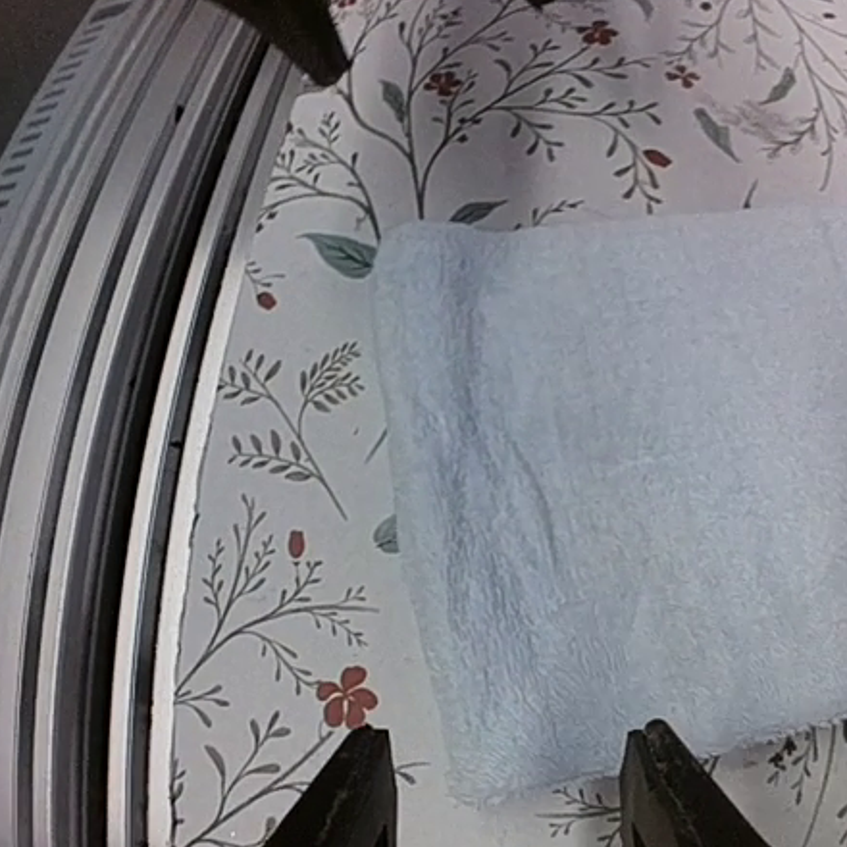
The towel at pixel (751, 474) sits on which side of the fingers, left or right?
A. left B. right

B

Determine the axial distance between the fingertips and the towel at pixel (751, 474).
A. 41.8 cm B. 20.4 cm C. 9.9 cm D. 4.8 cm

C

